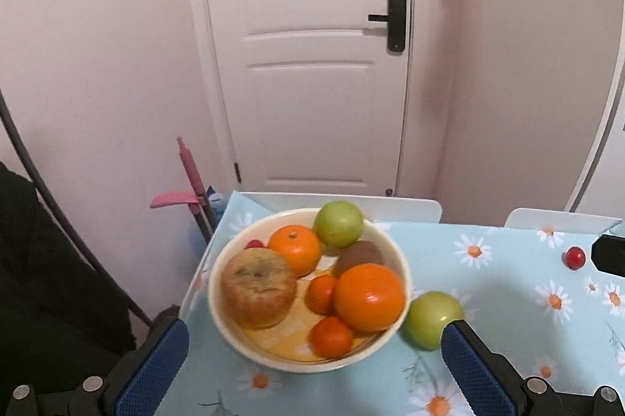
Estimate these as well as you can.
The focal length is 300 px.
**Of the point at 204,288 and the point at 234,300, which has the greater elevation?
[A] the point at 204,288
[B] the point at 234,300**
[B]

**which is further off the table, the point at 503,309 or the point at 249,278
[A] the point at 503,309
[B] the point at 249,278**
[B]

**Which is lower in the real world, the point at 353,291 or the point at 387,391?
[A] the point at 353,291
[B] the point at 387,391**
[B]

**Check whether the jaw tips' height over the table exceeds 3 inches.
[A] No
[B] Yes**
[B]

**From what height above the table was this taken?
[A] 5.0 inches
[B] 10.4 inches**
[B]

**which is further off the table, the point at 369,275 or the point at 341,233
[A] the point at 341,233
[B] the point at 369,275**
[B]

